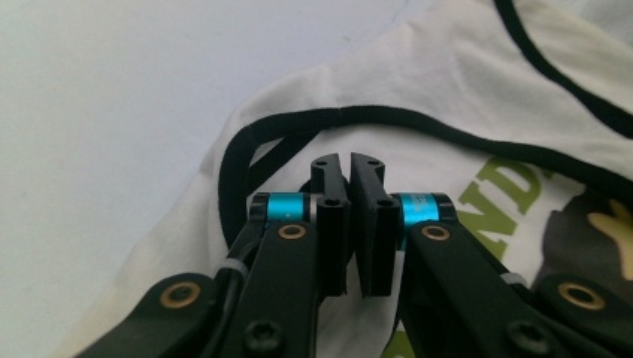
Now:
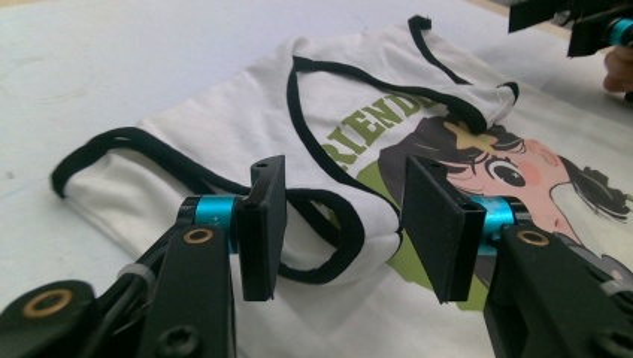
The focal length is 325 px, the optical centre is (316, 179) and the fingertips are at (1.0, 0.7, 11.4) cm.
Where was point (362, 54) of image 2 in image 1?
[421, 79]
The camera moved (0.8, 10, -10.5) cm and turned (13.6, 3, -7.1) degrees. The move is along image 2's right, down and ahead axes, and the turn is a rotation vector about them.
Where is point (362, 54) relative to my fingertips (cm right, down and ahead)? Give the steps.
Same point in image 1: (421, 79)
Lens distortion: small
Without the rotation = (421, 79) rotated by (-13.6, -3, 7.1) degrees = (405, 172)
Shift in y = 172 - 54 = 118 px
Pixels from centre = 172 - 179 = -7 px
Depth = (focal length * move down - pixels from centre * move ahead) / shift = (325 * 10 - (-7) * (-10.5)) / 118 = (3250 - 73.5) / 118 = 3176.5 / 118 = 26.9 cm
Right of the camera = (x - centre x) * depth / focal length = (362 - 316) * 26.9 / 325 = 3.8 cm
Down from the camera = (y - centre y) * depth / focal length = (54 - 179) * 26.9 / 325 = -10.3 cm
Offset = (right, down, depth) - fingertips = (3.8, -10.3, 26.9) - (1.0, 0.7, 11.4) = (2.8, -11.0, 15.5) cm
Would closing now pinch that exact spot? no
